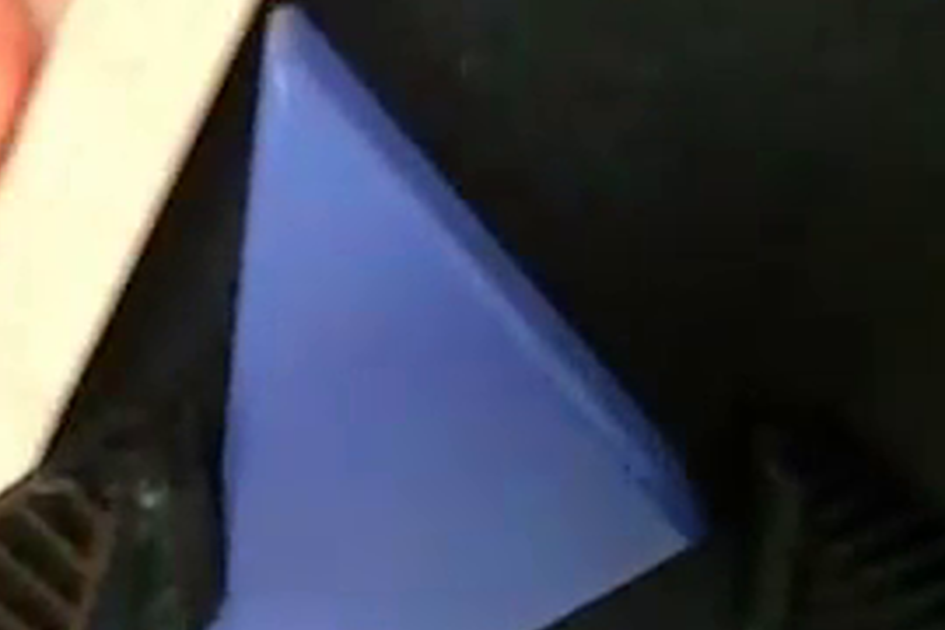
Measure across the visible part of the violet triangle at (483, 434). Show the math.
Physical size ≈ 3.3 cm
Opposite edges: (228, 409), (674, 453)
Apparent size = √((674 − 228)² + (453 − 409)²) = 448 px
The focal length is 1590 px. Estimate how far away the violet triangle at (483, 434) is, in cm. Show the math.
Distance = focal length × physical size / apparent size = 1590 × 3.3 / 448 = 11.7 cm
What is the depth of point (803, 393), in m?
0.11
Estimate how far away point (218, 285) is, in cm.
11.5
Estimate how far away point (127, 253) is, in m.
0.10
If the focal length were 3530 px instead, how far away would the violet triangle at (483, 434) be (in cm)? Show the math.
Distance = focal length × physical size / apparent size = 3530 × 3.3 / 448 = 26.0 cm
